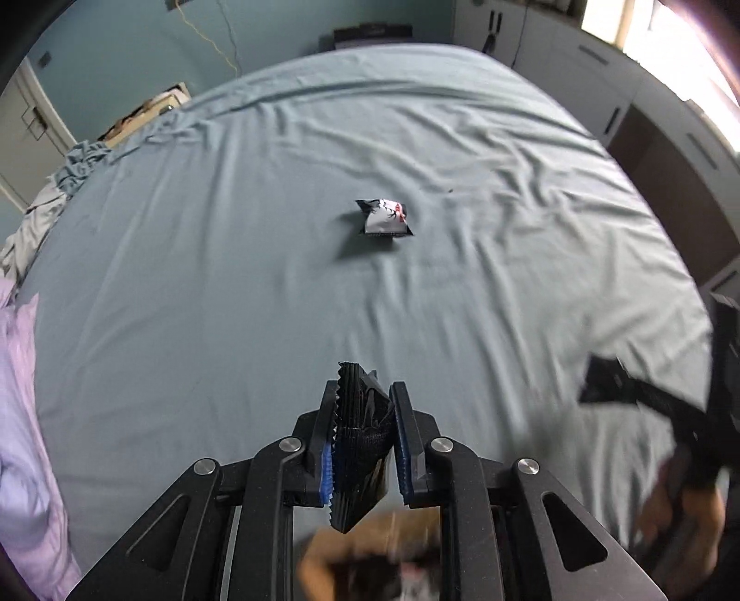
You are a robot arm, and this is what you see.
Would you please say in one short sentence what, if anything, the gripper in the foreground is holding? The gripper is holding a black packet with a serrated edge.
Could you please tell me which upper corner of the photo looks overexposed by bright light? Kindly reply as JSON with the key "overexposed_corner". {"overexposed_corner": "upper right"}
Check which of the wrinkled grey-blue sheet at (231, 259) and pixel (593, 386) is farther from the camera. Tell me briefly. the wrinkled grey-blue sheet at (231, 259)
What is the distance between the camera and the black crinkled snack packet at (359, 456)? Answer in a sentence. Its depth is about 8.9 cm.
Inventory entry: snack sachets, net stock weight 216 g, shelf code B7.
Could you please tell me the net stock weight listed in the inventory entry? 216 g
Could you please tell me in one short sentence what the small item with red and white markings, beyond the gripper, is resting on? It is resting on a wrinkled grey-blue sheet.
Give me the direct distance from the wrinkled grey-blue sheet at (231, 259) to pixel (611, 309). Answer in a sentence. I get 46.7 cm.
